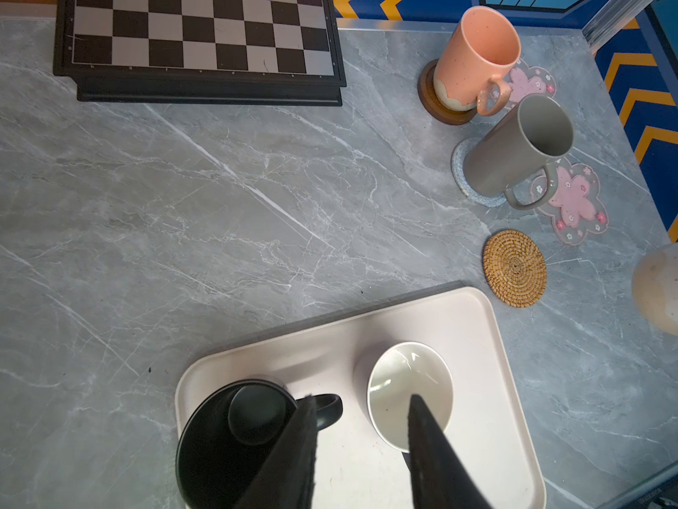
- Would the gripper still be short of the light-blue coaster at (465, 177) after advancing 67cm in the direction it points?
A. No
B. Yes
- A. No
- lateral offset of the light-blue coaster at (465, 177) from the gripper fingers?
A. 16.0cm to the left
B. 16.0cm to the right
- B. 16.0cm to the right
